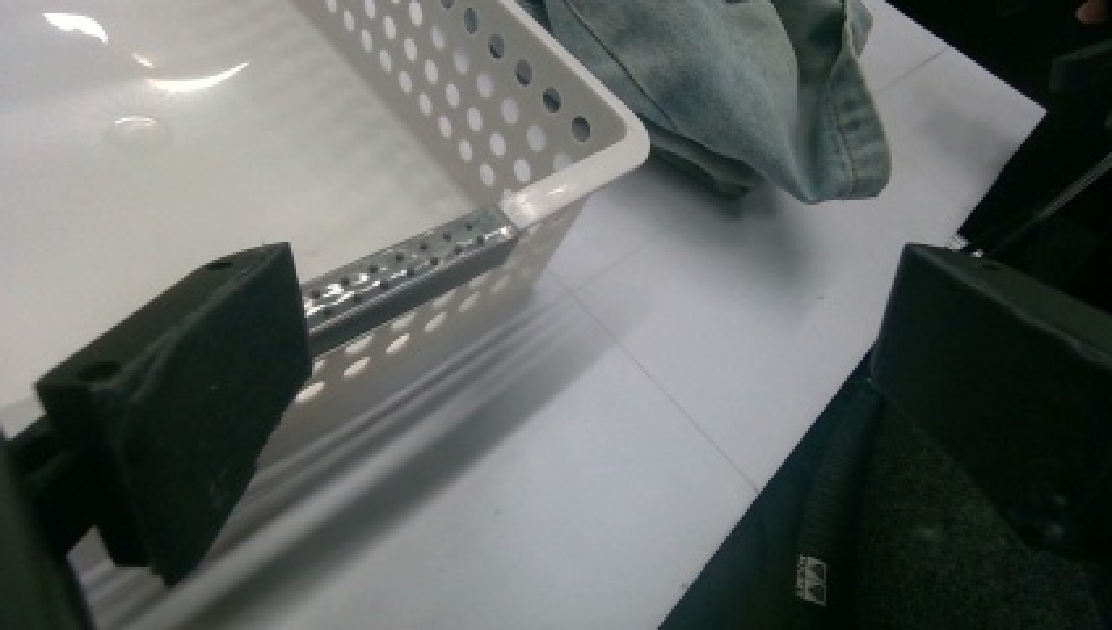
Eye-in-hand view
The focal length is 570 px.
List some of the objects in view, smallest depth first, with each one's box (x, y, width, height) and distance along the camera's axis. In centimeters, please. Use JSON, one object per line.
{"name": "white plastic basket", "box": [0, 0, 648, 486], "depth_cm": 21.2}
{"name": "blue denim cloth", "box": [519, 0, 373, 202], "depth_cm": 24.3}

